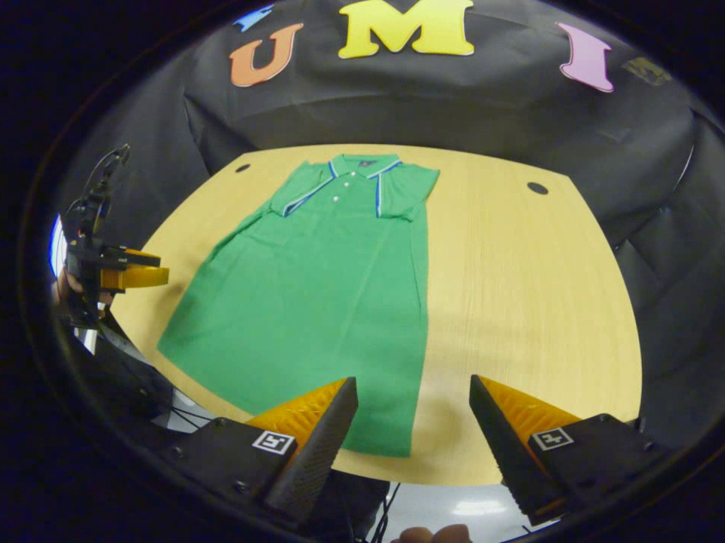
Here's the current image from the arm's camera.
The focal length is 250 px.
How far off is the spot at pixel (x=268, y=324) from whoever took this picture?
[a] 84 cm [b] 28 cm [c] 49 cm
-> [b]
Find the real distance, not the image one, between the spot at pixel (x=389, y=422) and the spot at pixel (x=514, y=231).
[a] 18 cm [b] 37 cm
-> [b]
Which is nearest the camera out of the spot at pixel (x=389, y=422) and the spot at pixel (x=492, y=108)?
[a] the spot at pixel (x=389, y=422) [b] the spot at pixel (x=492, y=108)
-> [a]
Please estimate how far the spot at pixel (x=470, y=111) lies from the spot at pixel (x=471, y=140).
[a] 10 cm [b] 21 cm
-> [a]
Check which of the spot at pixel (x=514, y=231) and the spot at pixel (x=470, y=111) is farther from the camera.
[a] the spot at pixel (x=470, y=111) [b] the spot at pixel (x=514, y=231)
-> [a]
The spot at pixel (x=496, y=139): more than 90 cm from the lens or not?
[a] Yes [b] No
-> [b]
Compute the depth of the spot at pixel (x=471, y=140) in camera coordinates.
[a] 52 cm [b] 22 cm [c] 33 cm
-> [a]
